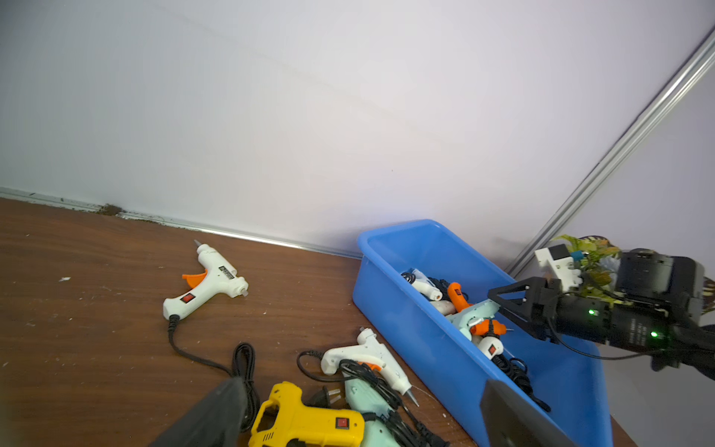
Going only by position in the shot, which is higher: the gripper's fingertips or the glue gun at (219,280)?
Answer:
the glue gun at (219,280)
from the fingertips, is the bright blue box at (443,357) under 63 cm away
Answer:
yes
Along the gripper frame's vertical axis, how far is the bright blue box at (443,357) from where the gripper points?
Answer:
20.3 cm down
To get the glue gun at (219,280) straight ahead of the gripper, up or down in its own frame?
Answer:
down
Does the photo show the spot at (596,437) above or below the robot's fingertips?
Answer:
below
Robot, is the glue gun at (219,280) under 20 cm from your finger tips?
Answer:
no
